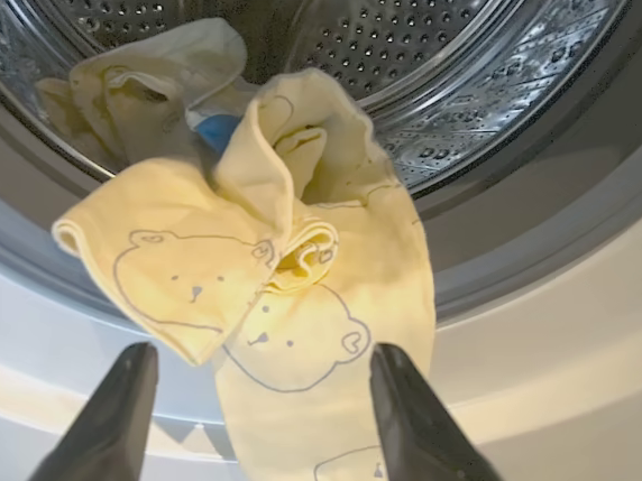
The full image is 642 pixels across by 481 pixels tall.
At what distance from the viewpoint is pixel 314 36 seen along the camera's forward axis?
20.82 inches

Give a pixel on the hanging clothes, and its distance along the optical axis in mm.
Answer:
(268,271), 238 mm

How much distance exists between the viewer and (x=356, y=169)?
31.2 centimetres

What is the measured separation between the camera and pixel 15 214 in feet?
0.70

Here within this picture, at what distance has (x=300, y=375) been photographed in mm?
245

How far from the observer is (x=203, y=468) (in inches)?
11.78

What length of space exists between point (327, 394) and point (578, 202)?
0.13 m

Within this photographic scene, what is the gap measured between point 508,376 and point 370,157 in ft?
0.44

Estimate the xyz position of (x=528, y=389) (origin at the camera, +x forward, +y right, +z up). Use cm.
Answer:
(28.3, 10.4, -7.6)

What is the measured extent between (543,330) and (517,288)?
0.03m

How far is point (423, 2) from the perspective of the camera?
0.50 meters

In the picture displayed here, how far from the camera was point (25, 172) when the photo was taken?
24.2cm

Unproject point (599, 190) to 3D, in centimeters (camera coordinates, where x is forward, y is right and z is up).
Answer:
(22.0, 10.5, 1.9)

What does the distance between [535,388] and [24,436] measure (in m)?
0.27

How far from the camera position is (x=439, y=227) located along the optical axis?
0.895 feet
